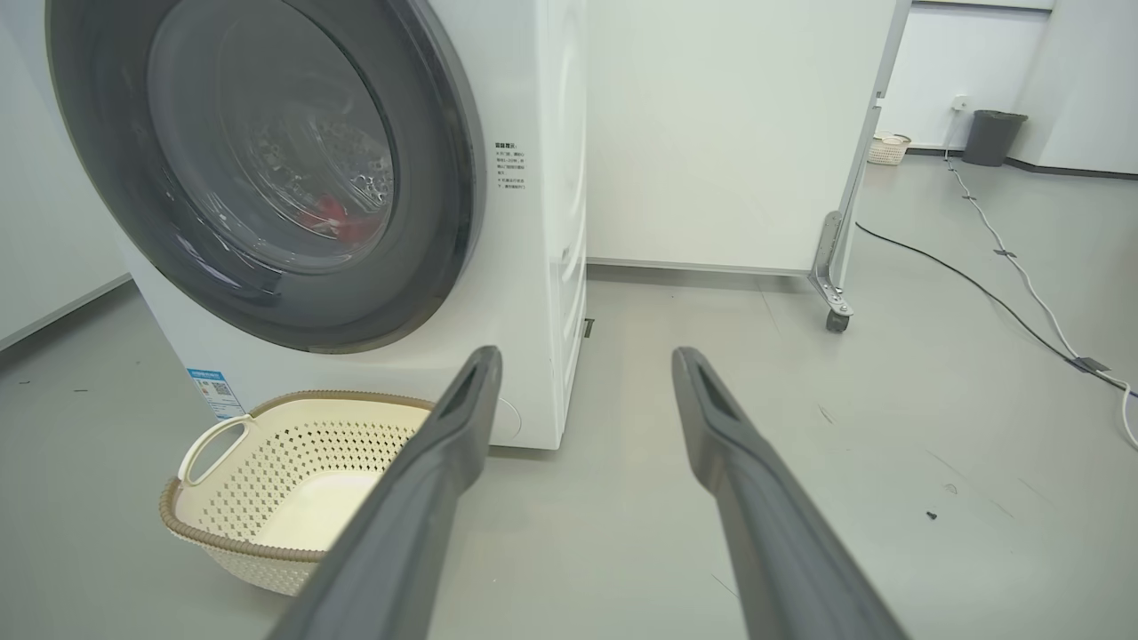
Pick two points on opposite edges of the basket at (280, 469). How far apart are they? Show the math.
Real size ≈ 24.0 cm
Edge pixels: (214, 559), (339, 391)
Size in the image = √((339 - 214)² + (559 - 391)²) = 209 px
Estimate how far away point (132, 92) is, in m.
0.45
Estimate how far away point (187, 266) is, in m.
0.52
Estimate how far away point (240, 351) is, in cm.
63.0
